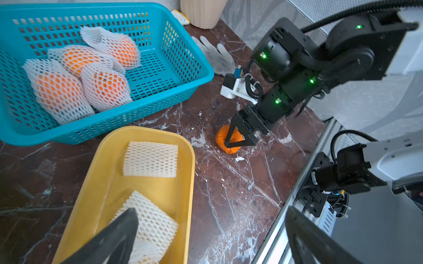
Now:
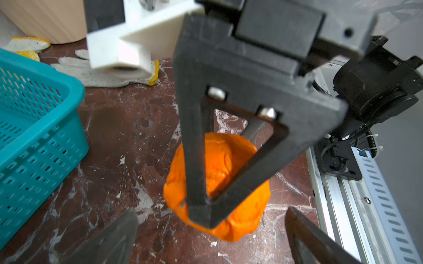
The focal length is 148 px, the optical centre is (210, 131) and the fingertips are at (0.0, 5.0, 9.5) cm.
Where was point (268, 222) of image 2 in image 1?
[252, 193]
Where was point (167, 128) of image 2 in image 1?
[227, 113]
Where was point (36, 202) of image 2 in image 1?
[162, 107]
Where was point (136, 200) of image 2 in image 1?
[199, 136]
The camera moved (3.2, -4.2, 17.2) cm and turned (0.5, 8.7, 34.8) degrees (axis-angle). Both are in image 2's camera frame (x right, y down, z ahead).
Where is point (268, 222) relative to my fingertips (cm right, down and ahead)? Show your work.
Match in image 1: (252, 193)
Lens distortion: small
With the camera's turn undone = (252, 193) rotated by (-0.5, -8.7, -34.8) degrees = (257, 164)
Shift in y = 164 - 222 = -58 px
Pixels from centre = 164 - 131 = 33 px
Depth = (focal length * move down - pixels from centre * move ahead) / shift = (148 * (-4.2) - 33 * 17.2) / (-58) = (-621.6 - 567.6) / (-58) = -1189.2 / (-58) = 20.5 cm
Right of the camera ≈ 8.1 cm
Down from the camera ≈ 11.8 cm
From the fingertips = (right, down, depth) - fingertips = (8.1, 11.8, 20.5) - (0.0, 5.0, 9.5) = (8.1, 6.8, 11.0) cm
Between the fingers? no
